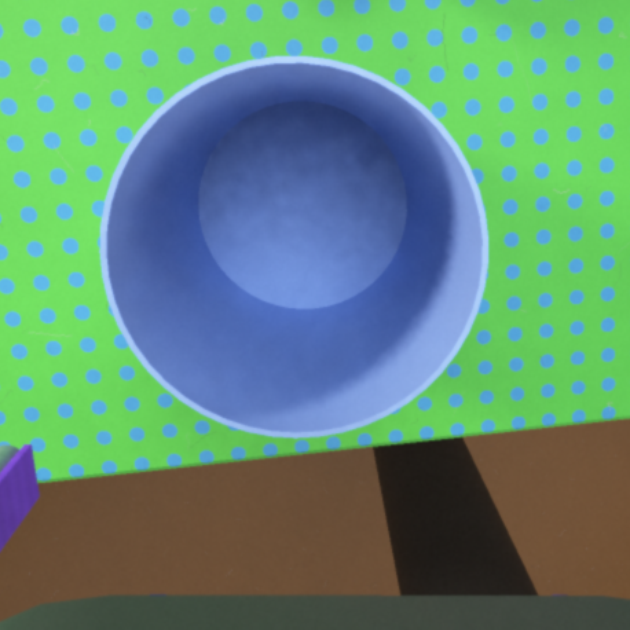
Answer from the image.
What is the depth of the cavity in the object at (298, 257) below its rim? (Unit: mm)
90
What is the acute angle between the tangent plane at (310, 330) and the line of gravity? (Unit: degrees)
4
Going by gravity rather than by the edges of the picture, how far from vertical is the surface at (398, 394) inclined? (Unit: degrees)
1
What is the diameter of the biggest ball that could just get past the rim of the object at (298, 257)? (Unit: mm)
72
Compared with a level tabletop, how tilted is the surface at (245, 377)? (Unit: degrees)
89
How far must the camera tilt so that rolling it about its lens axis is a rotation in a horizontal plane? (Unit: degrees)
14
